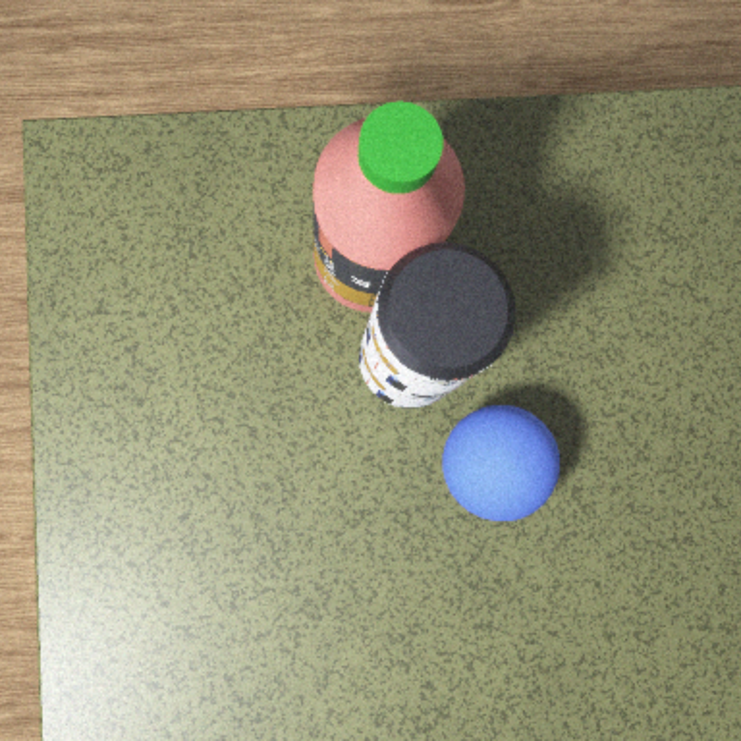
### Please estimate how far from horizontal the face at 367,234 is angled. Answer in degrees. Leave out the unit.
59

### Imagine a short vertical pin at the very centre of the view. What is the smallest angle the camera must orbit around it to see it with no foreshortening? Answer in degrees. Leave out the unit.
82

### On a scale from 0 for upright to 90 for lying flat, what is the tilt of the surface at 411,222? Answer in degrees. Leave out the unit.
31

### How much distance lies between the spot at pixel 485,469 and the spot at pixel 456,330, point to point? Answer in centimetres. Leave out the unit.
9.8

